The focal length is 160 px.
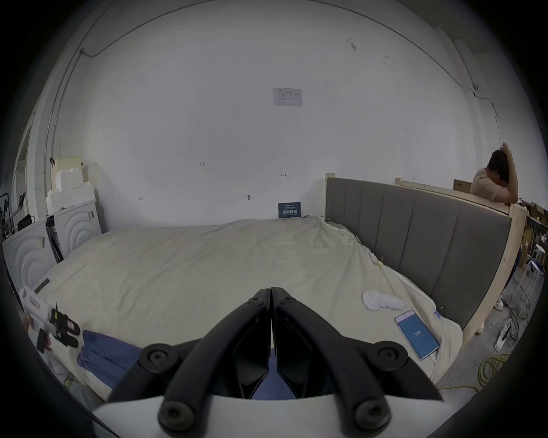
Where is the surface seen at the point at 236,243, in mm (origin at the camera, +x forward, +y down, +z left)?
(804, 124, 192)

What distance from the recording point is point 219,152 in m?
1.098

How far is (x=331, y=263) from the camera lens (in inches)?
22.65

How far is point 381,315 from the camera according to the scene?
320 mm

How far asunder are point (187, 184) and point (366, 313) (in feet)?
4.320

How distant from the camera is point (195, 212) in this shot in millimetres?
1192

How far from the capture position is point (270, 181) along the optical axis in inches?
47.21

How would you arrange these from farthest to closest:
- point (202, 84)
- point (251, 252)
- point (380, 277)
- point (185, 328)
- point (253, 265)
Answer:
point (202, 84)
point (251, 252)
point (253, 265)
point (380, 277)
point (185, 328)

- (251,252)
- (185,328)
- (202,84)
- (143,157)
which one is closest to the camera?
(185,328)

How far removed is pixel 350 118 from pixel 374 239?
43.10 inches

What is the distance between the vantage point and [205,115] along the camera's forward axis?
3.285 feet

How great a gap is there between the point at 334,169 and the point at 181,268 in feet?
4.063

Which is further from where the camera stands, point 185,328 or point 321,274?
point 321,274

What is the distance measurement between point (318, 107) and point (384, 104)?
76.4 cm

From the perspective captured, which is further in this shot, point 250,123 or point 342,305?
point 250,123

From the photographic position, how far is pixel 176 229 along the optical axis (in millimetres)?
1064

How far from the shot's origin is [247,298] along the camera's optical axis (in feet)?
1.447

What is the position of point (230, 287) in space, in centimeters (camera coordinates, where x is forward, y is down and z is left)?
(48.8, 22.3, 14.4)

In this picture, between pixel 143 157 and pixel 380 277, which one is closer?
pixel 380 277

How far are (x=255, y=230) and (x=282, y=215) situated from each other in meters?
0.366

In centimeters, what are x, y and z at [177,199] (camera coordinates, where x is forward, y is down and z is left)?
(114.7, -16.3, 77.3)

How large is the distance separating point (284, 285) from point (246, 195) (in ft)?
2.794

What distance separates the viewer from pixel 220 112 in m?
1.009
